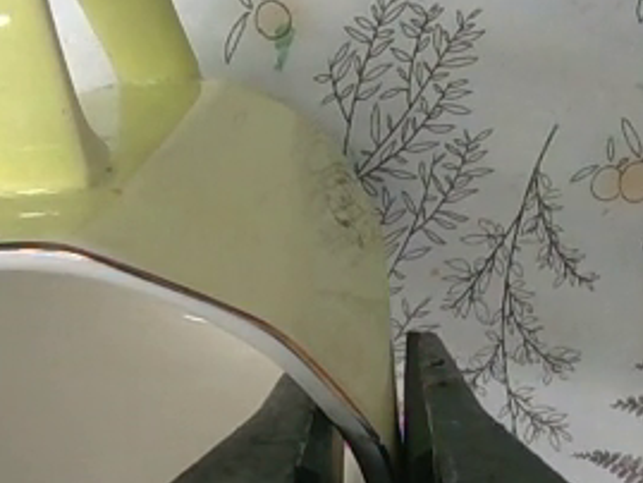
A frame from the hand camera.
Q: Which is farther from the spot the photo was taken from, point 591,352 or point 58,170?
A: point 591,352
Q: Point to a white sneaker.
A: no white sneaker in view
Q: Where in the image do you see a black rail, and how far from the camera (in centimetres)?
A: black rail not found
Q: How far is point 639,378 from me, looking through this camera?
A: about 24.1 cm
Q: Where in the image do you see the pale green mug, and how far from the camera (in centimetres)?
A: 156,247, 10.3 cm
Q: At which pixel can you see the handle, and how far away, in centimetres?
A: 25,8, 9.7 cm
